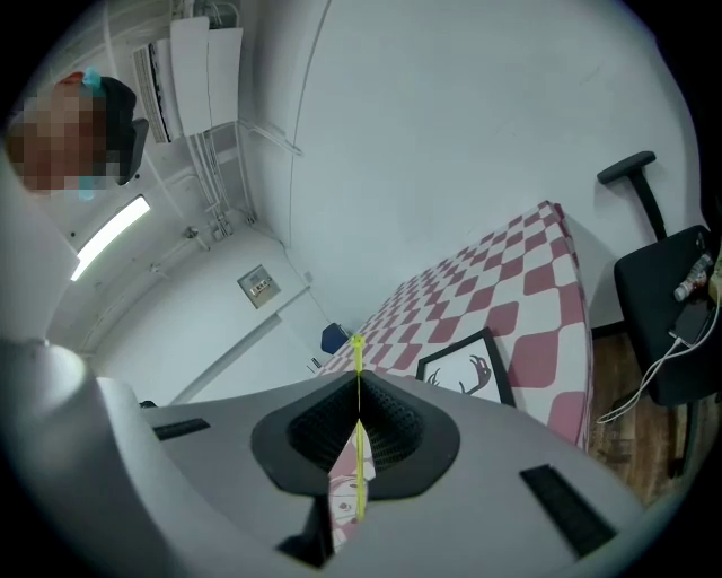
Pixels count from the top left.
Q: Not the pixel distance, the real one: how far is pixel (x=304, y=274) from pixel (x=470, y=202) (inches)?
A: Straight line: 96.9 inches.
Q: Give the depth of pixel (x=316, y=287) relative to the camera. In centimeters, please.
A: It's about 261.8 centimeters away.
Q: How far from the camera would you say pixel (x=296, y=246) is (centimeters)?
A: The camera is 226.9 centimeters from pixel (x=296, y=246).
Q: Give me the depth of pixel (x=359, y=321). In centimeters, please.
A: I'd say 230.2 centimeters.
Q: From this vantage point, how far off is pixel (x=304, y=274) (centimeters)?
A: About 264.0 centimeters from the camera.
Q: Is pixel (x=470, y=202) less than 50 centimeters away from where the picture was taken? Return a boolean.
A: false
